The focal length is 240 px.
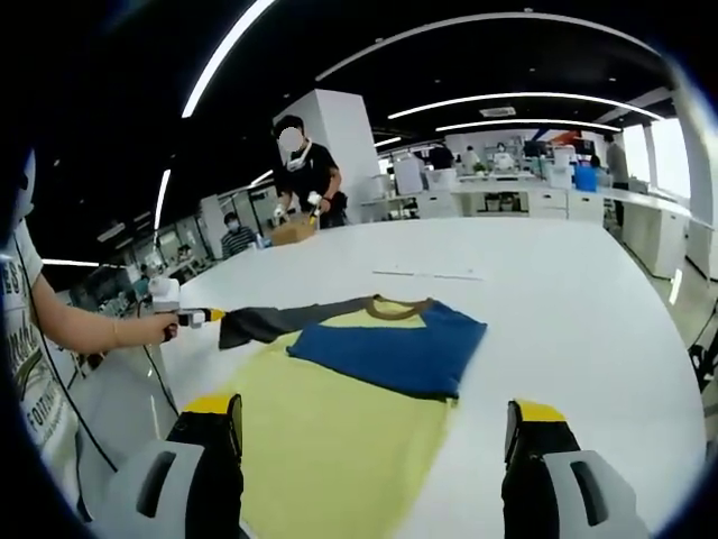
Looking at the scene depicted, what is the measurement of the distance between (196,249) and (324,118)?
4.179 m

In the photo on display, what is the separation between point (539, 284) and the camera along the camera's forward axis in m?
0.392

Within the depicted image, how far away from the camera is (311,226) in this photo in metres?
1.377

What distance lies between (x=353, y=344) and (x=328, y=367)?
5.8 cm

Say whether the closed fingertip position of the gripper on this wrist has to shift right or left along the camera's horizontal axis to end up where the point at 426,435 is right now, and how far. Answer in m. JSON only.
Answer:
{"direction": "right", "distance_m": 0.047}

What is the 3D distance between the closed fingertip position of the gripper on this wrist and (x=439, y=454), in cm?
13.1

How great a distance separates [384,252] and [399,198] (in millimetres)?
1852

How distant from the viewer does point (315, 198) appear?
4.358 feet

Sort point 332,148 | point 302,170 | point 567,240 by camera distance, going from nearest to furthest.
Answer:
point 567,240, point 302,170, point 332,148

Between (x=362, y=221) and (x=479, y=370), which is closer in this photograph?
(x=479, y=370)

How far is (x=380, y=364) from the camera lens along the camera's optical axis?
31.9cm

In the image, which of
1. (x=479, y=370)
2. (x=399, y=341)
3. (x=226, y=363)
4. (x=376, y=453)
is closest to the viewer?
(x=376, y=453)

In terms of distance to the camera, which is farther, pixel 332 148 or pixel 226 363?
pixel 332 148

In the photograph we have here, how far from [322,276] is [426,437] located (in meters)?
0.572

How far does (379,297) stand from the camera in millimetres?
496

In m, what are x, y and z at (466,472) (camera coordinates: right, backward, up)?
(0.088, -0.158, -0.167)

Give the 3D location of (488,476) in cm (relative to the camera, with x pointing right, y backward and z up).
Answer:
(10.7, -14.6, -16.8)

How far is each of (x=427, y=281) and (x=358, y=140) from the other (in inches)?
117.40

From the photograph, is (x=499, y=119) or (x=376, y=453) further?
(x=499, y=119)

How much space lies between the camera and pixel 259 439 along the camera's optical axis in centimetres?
23.3

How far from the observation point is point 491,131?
4.591 meters

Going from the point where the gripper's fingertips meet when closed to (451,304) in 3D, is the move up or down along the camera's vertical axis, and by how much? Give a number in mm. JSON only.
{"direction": "up", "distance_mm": 29}

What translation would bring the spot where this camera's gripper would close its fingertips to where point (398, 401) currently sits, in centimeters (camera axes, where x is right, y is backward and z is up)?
(2.2, -13.0, -7.5)

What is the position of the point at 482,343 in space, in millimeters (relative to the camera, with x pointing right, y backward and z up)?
(162, -309, -76)

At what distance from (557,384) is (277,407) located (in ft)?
1.189

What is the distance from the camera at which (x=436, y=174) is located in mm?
2175

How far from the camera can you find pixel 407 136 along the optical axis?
536.3cm
